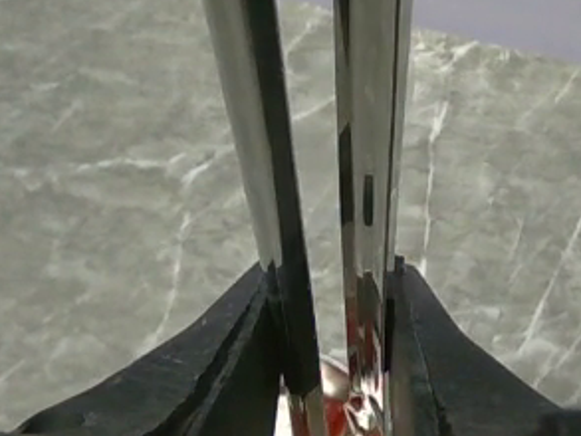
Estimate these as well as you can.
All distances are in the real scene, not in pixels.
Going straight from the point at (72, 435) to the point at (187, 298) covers 337 mm.
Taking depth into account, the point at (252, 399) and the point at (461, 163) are 347 mm apart.
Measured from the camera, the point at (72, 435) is 72 mm away.
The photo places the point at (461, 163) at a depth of 437 mm.
